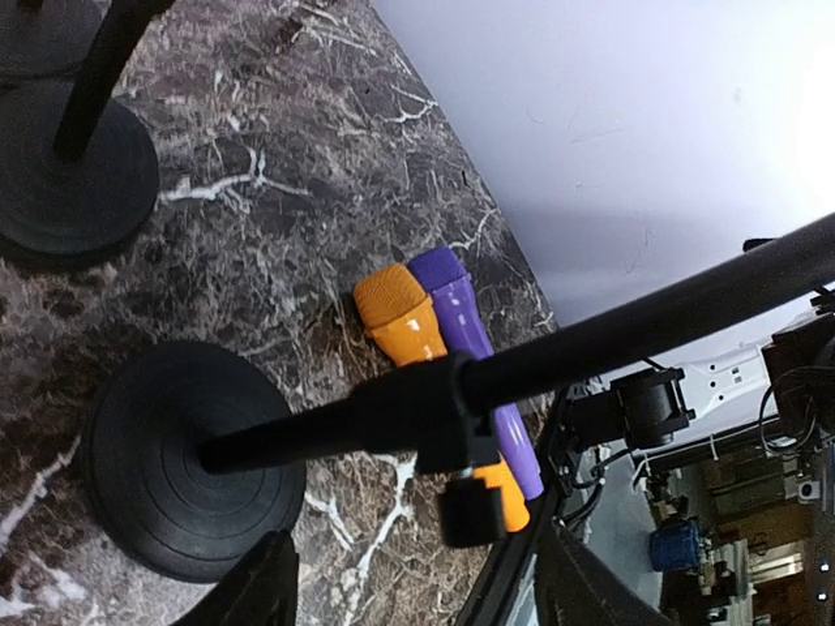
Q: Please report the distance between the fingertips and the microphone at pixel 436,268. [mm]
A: It measures 261 mm.
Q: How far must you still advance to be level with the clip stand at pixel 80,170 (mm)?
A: About 113 mm.
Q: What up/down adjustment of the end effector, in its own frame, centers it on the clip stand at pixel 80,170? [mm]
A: Shift 82 mm up.
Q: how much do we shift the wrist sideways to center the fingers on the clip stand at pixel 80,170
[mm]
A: Should be 155 mm to the left.
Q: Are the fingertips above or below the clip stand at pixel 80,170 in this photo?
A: The fingertips appear below the clip stand at pixel 80,170 in the photo.
